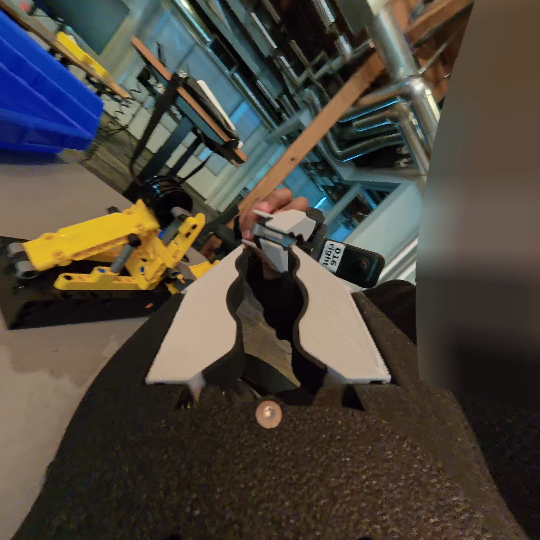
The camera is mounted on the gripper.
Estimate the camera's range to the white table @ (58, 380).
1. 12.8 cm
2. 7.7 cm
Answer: 1.
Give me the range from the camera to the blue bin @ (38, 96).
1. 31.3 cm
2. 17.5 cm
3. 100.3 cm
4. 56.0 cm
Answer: 1.
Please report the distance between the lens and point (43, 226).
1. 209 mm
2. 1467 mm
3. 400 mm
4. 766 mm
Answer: 1.
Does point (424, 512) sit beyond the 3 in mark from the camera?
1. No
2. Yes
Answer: 1.
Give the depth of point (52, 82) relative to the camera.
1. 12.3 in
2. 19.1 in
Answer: 1.
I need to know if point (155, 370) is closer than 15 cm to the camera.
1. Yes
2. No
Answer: 1.
